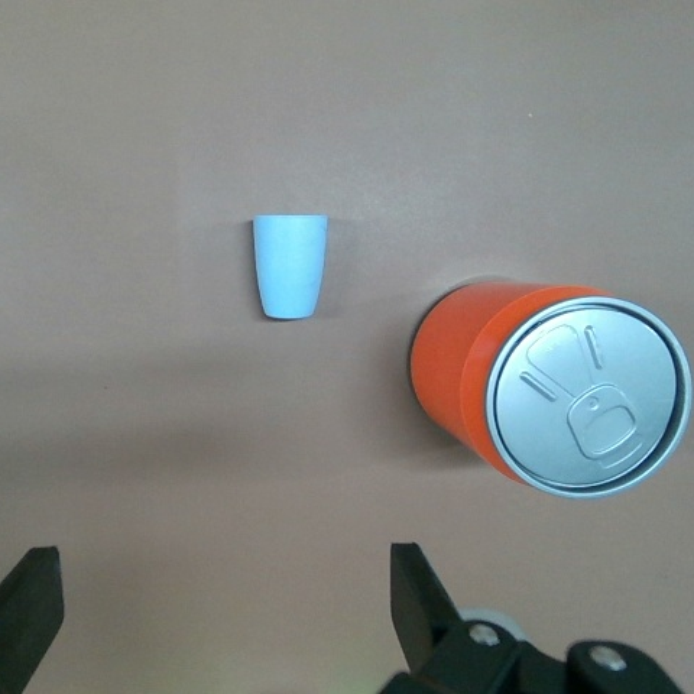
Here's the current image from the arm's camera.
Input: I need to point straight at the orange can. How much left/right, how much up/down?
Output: Right: 24.9 cm, up: 0.1 cm.
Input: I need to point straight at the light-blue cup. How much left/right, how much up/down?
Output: Right: 4.2 cm, up: 12.0 cm.
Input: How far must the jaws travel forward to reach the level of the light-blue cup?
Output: 40.9 cm.
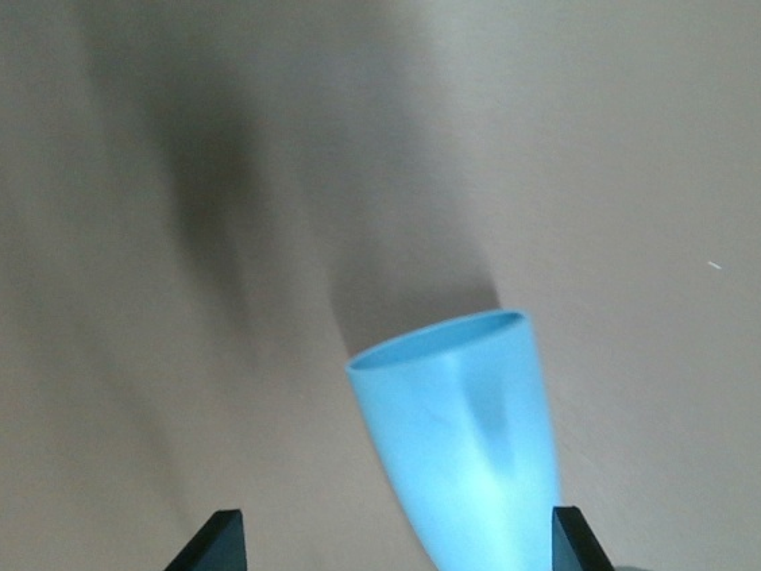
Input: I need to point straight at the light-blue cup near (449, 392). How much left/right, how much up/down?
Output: Right: 1.7 cm, up: 3.0 cm.
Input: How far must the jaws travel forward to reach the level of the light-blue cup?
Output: 3.9 cm.
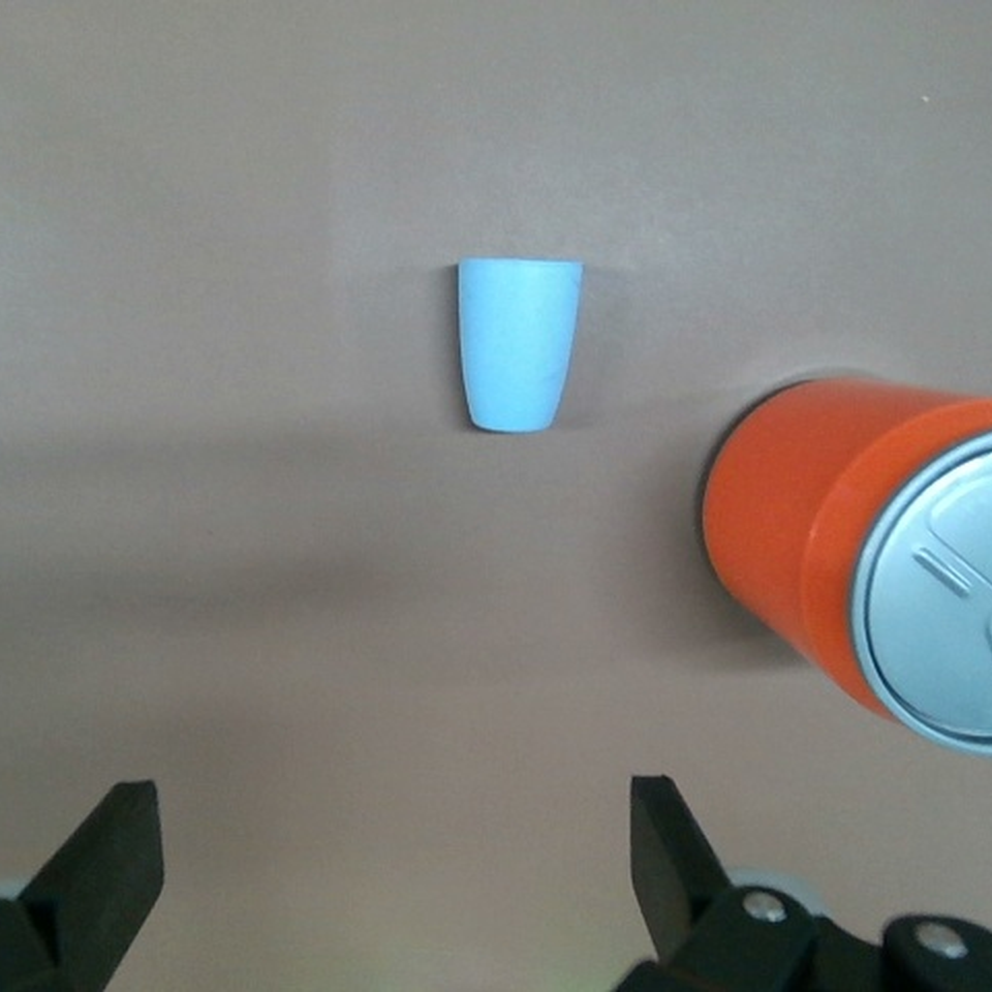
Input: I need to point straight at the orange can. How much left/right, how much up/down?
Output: Right: 22.8 cm, up: 2.0 cm.
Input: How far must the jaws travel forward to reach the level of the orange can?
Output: 20.8 cm.
